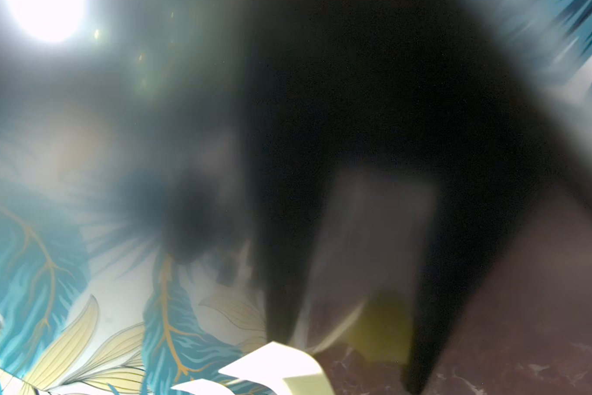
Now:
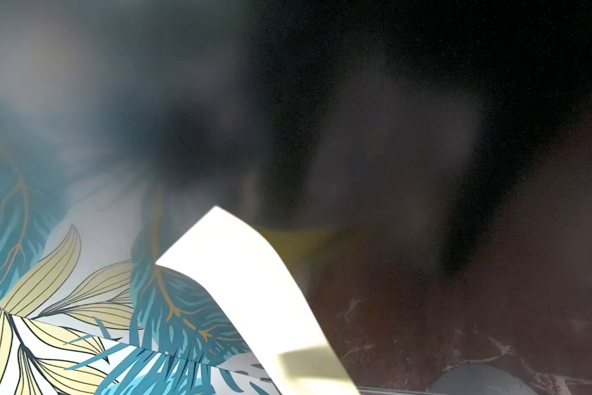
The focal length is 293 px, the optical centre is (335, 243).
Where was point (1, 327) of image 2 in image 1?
out of view
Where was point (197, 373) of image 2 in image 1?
out of view
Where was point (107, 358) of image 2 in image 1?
out of view
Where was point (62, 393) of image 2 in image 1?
out of view
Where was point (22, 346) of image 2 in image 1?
out of view
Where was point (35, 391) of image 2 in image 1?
out of view
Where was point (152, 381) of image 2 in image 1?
out of view
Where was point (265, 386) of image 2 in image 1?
out of view
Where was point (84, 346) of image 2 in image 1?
out of view
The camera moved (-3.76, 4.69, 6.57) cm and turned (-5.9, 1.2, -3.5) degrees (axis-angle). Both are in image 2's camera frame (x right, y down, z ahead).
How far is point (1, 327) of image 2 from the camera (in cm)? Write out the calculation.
Same point in image 1: out of view, so can't triangulate
Estimated depth ≈ 53.5 cm
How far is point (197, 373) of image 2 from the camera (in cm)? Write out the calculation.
Same point in image 1: out of view, so can't triangulate
Estimated depth ≈ 71.7 cm
